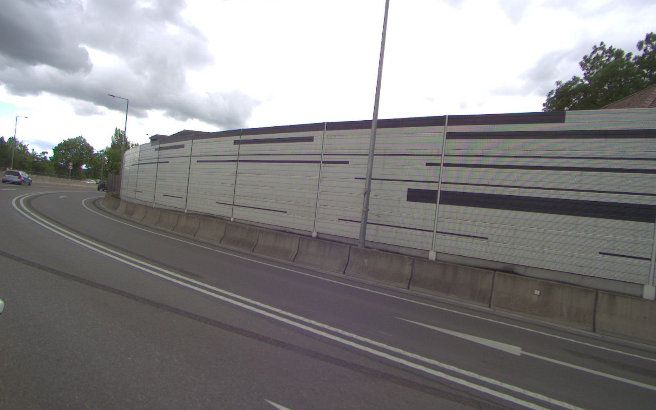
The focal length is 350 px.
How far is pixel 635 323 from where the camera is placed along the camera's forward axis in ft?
23.0

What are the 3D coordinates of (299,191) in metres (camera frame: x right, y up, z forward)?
(-1.14, 0.49, 13.66)

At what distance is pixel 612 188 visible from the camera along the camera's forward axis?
844 centimetres

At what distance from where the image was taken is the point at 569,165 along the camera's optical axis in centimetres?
892

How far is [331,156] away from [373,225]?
2985mm

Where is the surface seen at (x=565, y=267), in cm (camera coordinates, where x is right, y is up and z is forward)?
(608, -154, 882)

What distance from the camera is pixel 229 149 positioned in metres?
16.7

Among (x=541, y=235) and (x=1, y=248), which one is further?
(x=541, y=235)

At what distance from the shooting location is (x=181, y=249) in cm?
1104

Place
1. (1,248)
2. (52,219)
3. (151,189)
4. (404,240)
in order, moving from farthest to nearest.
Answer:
(151,189)
(52,219)
(404,240)
(1,248)

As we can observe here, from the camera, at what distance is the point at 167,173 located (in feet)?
70.1

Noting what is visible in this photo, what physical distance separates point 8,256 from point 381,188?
31.2 feet

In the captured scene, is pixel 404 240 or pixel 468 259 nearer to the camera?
pixel 468 259

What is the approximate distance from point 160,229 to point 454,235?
537 inches

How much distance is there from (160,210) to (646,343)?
19111 mm

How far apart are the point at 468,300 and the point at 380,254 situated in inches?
104

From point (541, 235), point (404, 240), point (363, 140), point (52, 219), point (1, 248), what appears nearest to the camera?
point (1, 248)

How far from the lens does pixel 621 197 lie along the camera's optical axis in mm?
8350

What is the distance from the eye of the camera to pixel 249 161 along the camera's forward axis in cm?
1562

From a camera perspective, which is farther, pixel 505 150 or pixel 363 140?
pixel 363 140

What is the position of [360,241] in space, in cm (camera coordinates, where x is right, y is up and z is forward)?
(102, -111, 1093)

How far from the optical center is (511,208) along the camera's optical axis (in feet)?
31.2

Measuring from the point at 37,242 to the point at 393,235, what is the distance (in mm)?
9730
